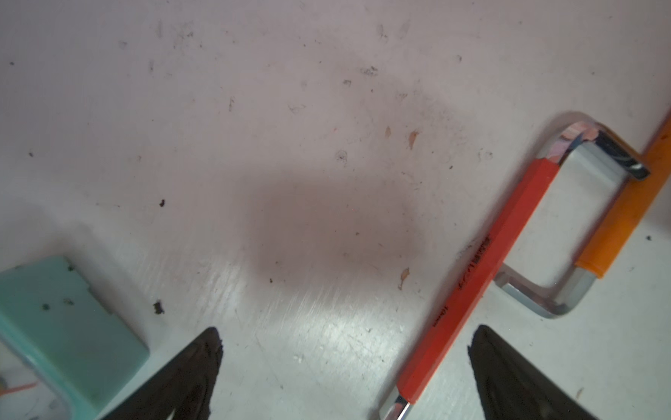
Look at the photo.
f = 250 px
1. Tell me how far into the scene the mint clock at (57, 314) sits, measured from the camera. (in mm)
102 mm
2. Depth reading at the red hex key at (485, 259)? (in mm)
120 mm
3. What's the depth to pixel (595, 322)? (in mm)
137 mm
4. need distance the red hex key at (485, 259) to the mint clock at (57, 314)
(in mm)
180 mm
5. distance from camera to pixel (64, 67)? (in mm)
108 mm
